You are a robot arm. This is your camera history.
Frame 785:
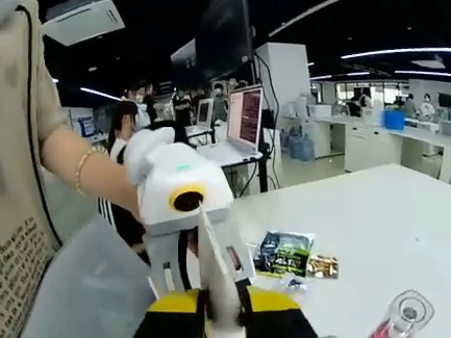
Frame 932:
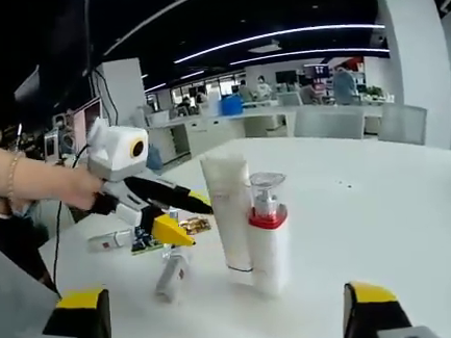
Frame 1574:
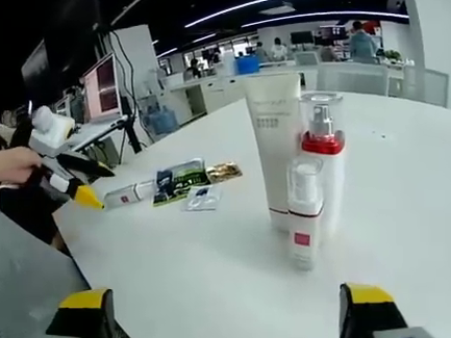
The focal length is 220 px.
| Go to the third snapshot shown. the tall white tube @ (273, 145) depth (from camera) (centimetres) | 21.5 |
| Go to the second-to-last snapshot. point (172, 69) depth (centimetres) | 551.3 |
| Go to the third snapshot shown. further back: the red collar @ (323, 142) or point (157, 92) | point (157, 92) |
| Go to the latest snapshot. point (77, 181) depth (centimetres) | 28.7 |
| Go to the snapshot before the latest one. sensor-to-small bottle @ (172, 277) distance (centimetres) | 28.7 |
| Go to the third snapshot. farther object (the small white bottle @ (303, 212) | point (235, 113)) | point (235, 113) |
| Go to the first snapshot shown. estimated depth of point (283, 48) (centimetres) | 430.2 |
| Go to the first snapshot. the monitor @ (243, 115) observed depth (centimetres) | 84.1 |
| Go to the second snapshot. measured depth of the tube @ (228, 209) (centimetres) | 25.1 |
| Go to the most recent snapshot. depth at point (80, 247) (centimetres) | 32.1 |
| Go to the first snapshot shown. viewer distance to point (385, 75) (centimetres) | 416.1 |
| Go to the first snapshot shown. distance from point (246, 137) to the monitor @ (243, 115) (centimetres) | 9.6 |
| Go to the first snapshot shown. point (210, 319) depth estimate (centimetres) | 9.6 |
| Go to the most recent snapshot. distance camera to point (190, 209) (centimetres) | 35.4 |
